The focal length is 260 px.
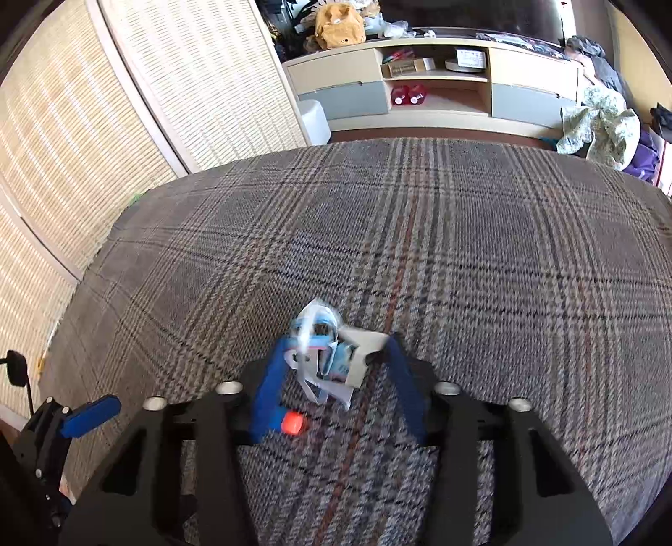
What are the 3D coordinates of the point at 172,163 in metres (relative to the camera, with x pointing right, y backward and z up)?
(-0.402, -0.503, 0.279)

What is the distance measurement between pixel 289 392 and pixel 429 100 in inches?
55.61

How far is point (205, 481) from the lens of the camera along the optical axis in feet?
0.128

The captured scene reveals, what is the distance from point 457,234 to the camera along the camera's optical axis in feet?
0.515

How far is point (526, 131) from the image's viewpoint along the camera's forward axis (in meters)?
0.818

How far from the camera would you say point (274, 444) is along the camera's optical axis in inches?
4.33

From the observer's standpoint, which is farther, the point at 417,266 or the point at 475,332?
the point at 417,266

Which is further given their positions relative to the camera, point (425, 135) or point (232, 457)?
point (425, 135)

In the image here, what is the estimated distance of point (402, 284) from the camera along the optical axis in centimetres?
14.7

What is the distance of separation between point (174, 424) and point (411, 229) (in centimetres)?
17.0

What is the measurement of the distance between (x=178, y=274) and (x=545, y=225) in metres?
0.315

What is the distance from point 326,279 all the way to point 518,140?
1253 mm

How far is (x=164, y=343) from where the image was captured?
6.70 inches

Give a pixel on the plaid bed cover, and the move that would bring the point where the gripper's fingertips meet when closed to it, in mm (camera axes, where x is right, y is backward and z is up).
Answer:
[462, 261], offset (76, -15, 46)

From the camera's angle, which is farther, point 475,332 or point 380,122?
point 380,122

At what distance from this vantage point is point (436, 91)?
108.2 cm

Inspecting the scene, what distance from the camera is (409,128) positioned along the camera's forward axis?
1078mm

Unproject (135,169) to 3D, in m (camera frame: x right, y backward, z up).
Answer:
(-0.489, -0.450, 0.263)
